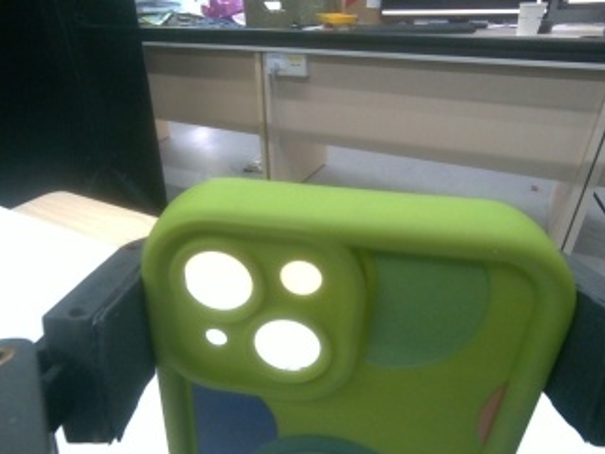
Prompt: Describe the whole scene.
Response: A gripper with dark jaws holds a phone case upright in front of a bright white surface. Behind it is a long desk with pale panels and a dark top, with assorted items on it. The setting looks like an office or lab.

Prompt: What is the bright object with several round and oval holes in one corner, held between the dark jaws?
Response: An empty phone case

Prompt: which is nearer, the spot at column 256, row 63 or the spot at column 501, row 118
Response: the spot at column 501, row 118

Prompt: If I'm looking through this camera, how far away is the spot at column 84, row 84? No need to be exact.
Response: about 1.4 m

Prompt: Checking: how far is the spot at column 373, row 40 from my camera right now? No need to be exact.
Response: about 1.2 m

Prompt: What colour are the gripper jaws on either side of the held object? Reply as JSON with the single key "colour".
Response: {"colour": "black"}

Prompt: In terms of depth, which comes first from the camera: the spot at column 441, row 55 or the lime-green rubbery phone case at column 424, row 284?
Response: the lime-green rubbery phone case at column 424, row 284

